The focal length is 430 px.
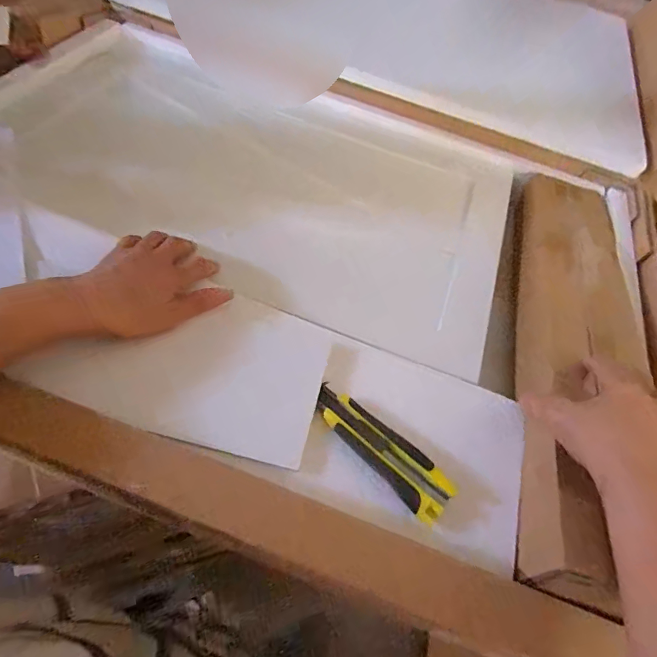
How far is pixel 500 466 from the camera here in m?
0.362

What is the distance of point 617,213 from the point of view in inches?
23.44

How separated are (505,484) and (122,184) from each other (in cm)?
61.8

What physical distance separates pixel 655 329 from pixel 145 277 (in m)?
0.563

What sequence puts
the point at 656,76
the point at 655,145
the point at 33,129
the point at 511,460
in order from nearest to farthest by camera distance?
1. the point at 511,460
2. the point at 33,129
3. the point at 655,145
4. the point at 656,76

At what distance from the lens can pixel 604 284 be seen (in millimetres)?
507

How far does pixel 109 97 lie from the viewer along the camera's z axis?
2.043 ft

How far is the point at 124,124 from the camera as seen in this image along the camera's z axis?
2.063 feet

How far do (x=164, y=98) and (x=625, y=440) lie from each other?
733mm

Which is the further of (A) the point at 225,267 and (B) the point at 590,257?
(B) the point at 590,257

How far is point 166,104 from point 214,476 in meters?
0.600

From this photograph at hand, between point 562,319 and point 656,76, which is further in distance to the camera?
point 656,76

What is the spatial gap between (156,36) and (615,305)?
768mm

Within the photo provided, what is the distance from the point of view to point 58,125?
580 millimetres

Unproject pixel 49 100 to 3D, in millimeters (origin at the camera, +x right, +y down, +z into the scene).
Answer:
(-379, -310, 581)

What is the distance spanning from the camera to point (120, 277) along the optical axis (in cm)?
36.6

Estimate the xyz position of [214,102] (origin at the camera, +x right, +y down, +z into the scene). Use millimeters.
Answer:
(-186, -369, 696)

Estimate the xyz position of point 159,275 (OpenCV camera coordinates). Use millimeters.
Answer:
(-153, -49, 388)

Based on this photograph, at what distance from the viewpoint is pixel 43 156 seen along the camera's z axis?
0.558 meters

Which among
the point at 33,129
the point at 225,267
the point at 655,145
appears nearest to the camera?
the point at 225,267

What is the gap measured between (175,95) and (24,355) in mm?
514

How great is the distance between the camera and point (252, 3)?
0.789 m

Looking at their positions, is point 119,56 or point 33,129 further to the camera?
point 119,56
